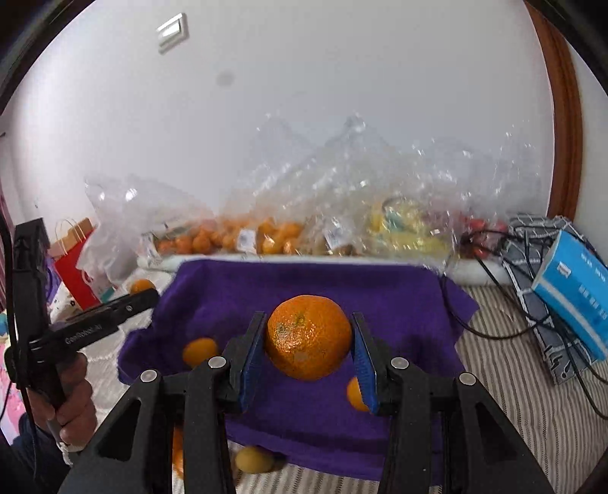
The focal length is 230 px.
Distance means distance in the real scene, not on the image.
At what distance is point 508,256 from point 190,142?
595 millimetres

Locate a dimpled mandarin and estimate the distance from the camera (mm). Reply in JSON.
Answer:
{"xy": [307, 336], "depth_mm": 95}

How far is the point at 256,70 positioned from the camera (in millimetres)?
310

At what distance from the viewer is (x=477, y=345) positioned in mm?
182

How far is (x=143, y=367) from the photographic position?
0.201 meters

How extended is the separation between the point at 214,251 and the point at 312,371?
0.396 meters

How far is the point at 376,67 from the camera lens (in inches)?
10.82

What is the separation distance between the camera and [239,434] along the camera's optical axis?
0.130m

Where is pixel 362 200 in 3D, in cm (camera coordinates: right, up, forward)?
(7.7, 8.4, 32.3)

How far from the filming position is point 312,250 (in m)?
0.328

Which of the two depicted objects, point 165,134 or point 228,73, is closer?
point 228,73

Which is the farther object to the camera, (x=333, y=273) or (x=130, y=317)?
(x=333, y=273)

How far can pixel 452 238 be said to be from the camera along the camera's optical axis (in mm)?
233

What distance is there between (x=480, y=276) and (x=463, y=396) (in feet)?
0.798

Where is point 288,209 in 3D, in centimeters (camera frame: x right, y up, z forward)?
(-3.4, 8.2, 38.4)

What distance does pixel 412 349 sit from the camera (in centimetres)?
19.2

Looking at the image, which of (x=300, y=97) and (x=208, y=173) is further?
(x=208, y=173)

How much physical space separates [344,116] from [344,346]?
1.204 feet
